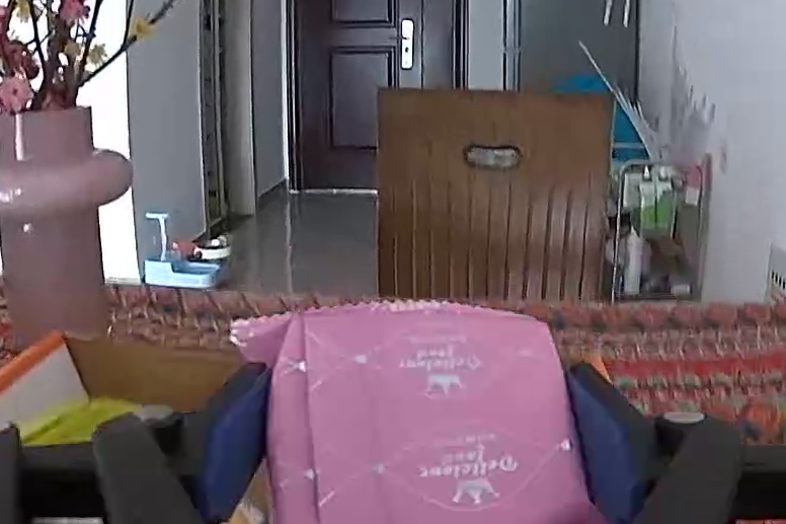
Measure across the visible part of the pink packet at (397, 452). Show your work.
Real size: about 4.7 cm
Opposite edges: (267, 452), (578, 452)
Apparent size = 578 - 267 = 311 px
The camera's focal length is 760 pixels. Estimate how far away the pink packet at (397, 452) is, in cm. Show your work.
Depth = focal length * real size / apparent size = 760 * 4.7 / 311 = 11.5 cm
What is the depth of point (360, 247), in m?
3.678
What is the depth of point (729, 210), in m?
1.825
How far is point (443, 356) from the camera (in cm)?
11.9
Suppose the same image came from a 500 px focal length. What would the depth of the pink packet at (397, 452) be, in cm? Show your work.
Depth = focal length * real size / apparent size = 500 * 4.7 / 311 = 7.6 cm
